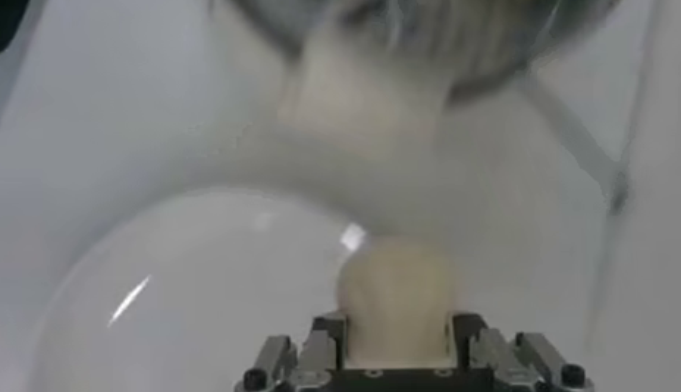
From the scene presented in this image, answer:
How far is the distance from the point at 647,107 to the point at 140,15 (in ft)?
1.782

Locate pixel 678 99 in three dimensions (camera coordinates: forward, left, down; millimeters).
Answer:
(545, -401, -115)

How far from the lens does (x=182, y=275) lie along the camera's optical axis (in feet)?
1.355

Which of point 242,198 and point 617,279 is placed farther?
point 617,279

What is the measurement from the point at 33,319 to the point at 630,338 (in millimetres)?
570

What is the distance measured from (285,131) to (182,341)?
0.663ft

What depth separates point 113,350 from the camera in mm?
397

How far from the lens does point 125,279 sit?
40.2cm

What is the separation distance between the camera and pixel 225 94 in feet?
1.450

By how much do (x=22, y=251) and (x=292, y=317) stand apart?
0.724 ft

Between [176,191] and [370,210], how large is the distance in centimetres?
17.3

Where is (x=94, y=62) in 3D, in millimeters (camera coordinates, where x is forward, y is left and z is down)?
(424, 206, -112)

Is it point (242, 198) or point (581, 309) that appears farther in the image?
point (581, 309)

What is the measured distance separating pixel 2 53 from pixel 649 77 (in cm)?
98.6

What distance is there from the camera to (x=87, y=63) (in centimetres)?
42.3

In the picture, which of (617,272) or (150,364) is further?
(617,272)

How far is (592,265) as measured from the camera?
1.669 feet

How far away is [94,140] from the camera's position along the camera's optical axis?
417mm

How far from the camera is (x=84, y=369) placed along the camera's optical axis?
0.391 meters

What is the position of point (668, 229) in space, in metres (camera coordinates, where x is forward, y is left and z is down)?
(0.519, -0.373, 0.038)

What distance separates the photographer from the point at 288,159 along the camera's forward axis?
17.61 inches
